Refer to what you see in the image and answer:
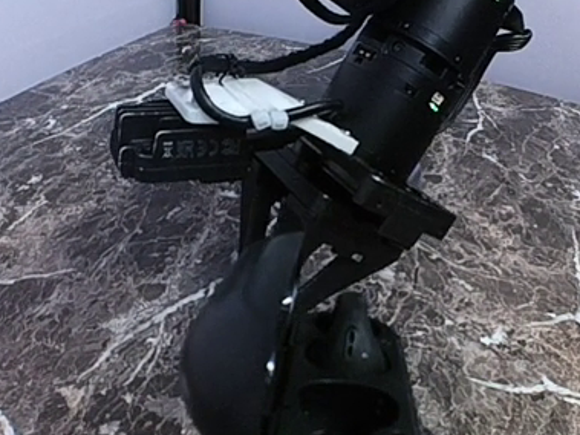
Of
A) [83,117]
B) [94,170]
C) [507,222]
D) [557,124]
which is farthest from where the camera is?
[557,124]

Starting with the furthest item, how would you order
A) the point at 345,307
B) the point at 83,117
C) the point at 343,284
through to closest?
the point at 83,117
the point at 343,284
the point at 345,307

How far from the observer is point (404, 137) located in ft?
0.730

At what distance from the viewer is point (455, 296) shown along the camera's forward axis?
0.313 meters

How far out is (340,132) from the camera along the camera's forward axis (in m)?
0.211

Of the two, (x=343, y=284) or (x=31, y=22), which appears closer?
(x=343, y=284)

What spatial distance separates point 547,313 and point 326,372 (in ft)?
0.867

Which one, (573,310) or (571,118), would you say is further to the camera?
(571,118)

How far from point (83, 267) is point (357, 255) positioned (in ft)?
0.595

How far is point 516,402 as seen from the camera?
0.809 feet

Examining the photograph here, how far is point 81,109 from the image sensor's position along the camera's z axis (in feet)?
1.673

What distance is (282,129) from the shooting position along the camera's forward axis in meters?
0.196

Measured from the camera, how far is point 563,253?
0.348 meters

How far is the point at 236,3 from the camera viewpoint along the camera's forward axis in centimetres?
81.7

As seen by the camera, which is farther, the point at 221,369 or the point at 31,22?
the point at 31,22

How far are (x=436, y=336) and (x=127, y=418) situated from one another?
0.564 ft

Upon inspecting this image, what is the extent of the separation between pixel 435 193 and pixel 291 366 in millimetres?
344

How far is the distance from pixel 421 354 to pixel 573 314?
0.362ft

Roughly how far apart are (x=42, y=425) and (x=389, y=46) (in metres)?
0.240

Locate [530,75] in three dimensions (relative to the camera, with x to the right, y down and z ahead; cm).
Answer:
(34.5, -20.1, 68.1)

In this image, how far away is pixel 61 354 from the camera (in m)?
0.262

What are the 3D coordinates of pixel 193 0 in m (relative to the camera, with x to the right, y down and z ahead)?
(-0.167, -0.362, 0.826)

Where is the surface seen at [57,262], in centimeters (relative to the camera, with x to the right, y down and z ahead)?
(-15.2, 3.1, 32.1)
